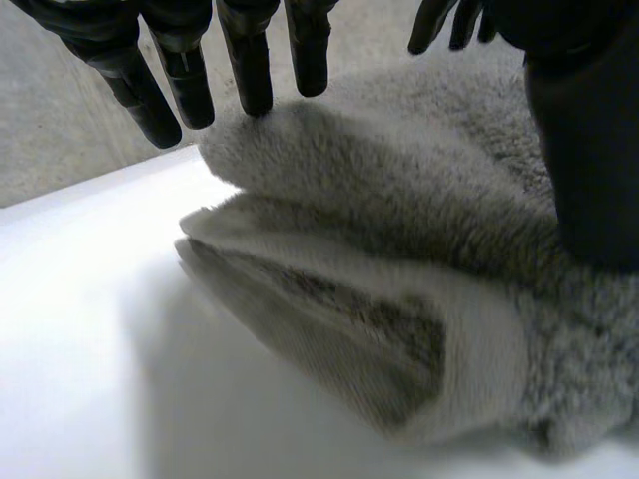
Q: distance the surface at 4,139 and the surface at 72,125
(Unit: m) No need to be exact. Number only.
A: 0.08
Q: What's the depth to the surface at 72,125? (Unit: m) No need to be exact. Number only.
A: 0.55
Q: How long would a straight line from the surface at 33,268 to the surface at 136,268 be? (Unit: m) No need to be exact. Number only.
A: 0.10
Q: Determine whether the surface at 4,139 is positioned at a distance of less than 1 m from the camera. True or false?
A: True
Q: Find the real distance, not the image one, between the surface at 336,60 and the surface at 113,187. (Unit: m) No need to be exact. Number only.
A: 0.50
